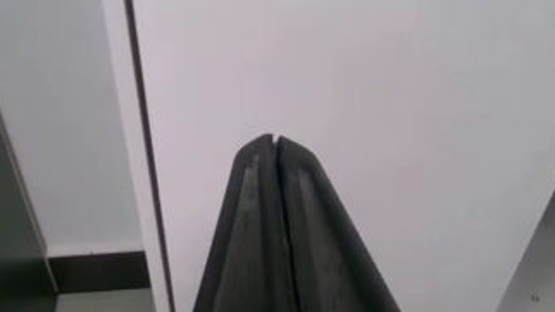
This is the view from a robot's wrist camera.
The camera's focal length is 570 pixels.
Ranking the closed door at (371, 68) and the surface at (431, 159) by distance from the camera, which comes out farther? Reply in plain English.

From the camera's viewpoint, the farther of the closed door at (371, 68) and the surface at (431, 159) is the surface at (431, 159).

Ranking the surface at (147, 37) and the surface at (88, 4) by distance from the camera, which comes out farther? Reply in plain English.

From the camera's viewpoint, the farther of the surface at (147, 37) and the surface at (88, 4) is the surface at (88, 4).

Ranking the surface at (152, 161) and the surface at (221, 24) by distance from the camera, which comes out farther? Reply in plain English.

From the camera's viewpoint, the farther of the surface at (152, 161) and the surface at (221, 24) is the surface at (152, 161).

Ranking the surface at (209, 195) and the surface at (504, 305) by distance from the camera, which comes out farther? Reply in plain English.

From the camera's viewpoint, the farther of the surface at (209, 195) and the surface at (504, 305) is the surface at (504, 305).

